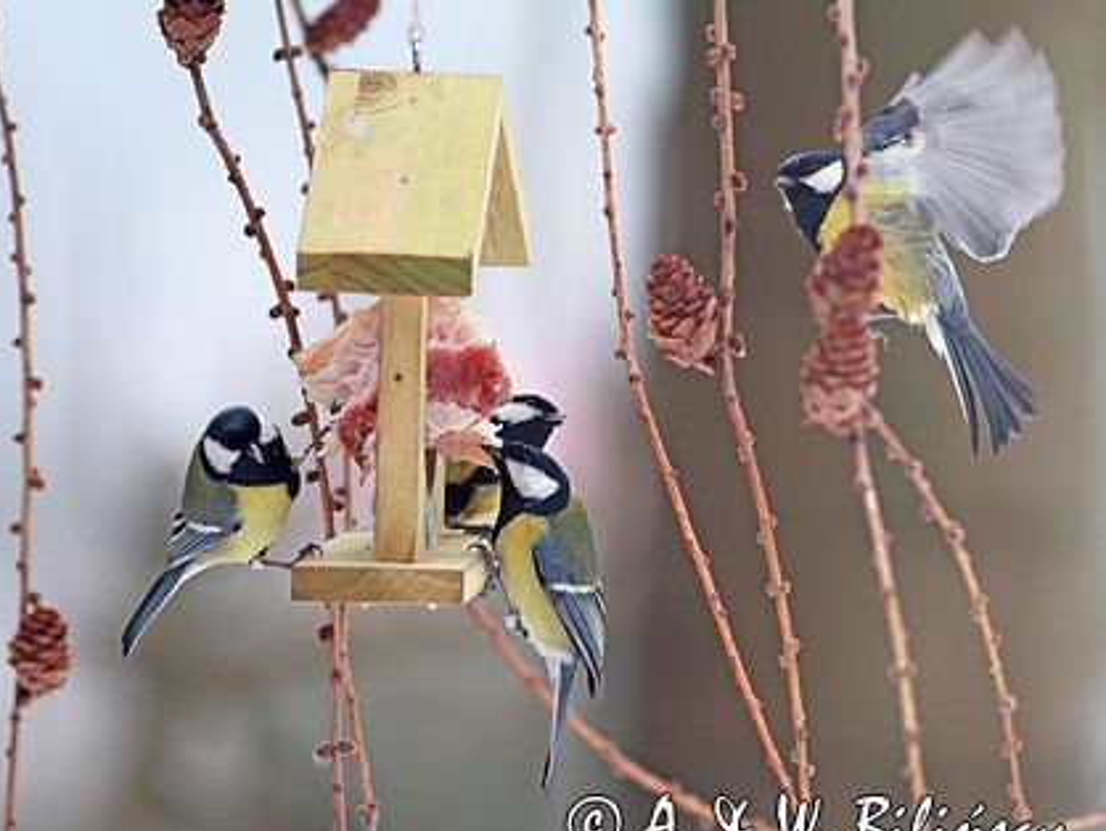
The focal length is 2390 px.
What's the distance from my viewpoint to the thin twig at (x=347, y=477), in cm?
About 101.8 cm from the camera.
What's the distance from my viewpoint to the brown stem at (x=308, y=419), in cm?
About 97.4 cm from the camera.
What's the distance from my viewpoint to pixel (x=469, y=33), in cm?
About 127.9 cm from the camera.
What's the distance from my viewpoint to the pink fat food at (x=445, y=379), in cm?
About 90.5 cm from the camera.
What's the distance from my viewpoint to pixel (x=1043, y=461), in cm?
About 121.4 cm from the camera.
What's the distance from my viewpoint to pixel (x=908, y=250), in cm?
About 99.0 cm from the camera.
